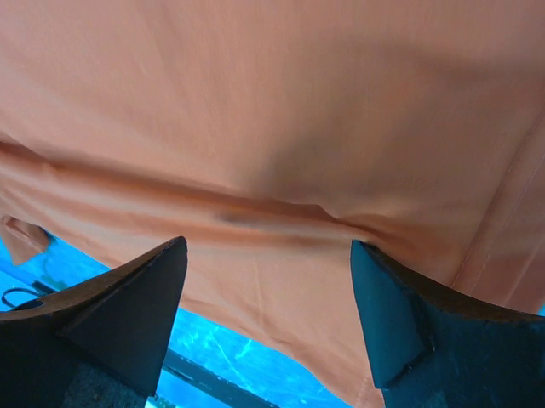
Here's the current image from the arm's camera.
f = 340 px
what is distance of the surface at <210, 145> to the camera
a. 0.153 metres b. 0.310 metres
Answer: a
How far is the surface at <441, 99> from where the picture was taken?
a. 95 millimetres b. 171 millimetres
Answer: a
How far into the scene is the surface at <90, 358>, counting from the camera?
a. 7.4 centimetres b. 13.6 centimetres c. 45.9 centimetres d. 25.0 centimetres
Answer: a
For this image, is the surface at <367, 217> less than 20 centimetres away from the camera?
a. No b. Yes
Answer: b
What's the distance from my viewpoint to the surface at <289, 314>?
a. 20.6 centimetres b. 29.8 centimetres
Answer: a
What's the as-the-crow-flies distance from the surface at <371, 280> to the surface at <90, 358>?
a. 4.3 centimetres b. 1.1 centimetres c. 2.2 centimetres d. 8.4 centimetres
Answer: d
